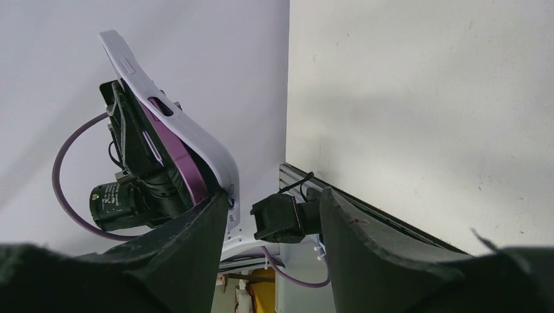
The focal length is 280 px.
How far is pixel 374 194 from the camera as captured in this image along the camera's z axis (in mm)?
419

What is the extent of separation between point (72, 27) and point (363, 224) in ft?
2.55

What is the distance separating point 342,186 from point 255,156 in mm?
358

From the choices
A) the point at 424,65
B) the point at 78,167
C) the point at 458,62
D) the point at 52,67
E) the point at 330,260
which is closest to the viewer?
the point at 330,260

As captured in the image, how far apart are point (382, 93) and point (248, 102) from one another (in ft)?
1.45

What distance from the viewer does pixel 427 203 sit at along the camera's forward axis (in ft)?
1.07

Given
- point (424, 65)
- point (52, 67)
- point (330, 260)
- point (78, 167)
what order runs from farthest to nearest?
point (78, 167)
point (52, 67)
point (424, 65)
point (330, 260)

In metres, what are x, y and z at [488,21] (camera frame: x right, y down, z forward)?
(0.193, -0.126, 0.255)

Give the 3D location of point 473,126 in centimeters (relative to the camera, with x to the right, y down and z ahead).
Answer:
(19.0, -3.2, 27.1)

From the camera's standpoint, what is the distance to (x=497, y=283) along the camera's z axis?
3.6cm

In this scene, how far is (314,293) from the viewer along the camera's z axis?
2.052 feet

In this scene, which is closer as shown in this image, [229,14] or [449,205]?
[449,205]

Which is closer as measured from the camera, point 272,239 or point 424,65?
point 424,65

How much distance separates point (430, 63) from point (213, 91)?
545 mm

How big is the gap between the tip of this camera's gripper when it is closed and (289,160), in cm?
61.5

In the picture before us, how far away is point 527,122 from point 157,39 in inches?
28.07

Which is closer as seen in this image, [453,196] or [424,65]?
[453,196]

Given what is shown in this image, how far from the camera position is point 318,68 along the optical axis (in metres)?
0.58

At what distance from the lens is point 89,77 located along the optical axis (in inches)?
25.40

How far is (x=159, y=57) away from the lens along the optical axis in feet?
2.24

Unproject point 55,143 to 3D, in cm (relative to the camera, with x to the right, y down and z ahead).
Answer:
(-51.7, -3.6, 65.1)

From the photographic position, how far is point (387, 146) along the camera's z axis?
1.279ft

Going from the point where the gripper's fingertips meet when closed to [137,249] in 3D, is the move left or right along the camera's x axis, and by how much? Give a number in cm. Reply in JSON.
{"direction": "left", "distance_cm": 3.4}

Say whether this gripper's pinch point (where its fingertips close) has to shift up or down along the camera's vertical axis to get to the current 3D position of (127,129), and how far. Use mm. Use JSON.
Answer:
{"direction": "up", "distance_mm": 42}

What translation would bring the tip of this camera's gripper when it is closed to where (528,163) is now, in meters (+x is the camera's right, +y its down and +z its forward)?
(0.206, -0.014, 0.078)

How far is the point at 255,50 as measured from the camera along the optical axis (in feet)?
2.45

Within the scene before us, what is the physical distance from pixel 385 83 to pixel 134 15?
594 millimetres
